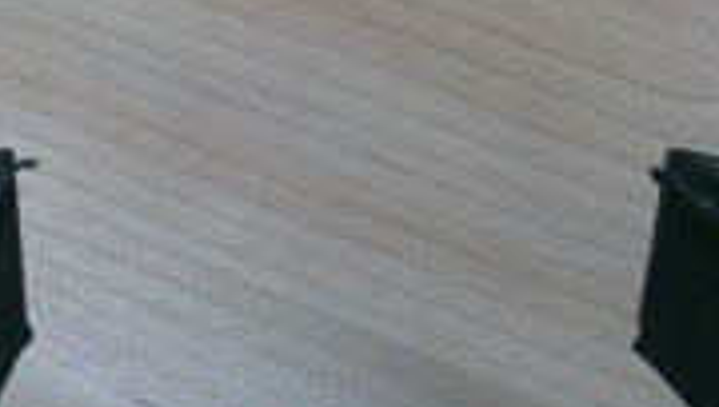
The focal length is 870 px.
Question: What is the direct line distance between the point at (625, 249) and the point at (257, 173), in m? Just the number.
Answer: 0.064

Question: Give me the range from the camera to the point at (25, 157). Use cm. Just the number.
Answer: 14.8

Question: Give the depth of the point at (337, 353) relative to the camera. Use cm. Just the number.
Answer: 13.9

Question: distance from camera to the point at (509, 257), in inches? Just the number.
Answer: 5.9

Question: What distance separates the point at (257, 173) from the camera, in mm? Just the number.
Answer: 152

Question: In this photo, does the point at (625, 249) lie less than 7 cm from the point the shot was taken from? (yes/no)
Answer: no

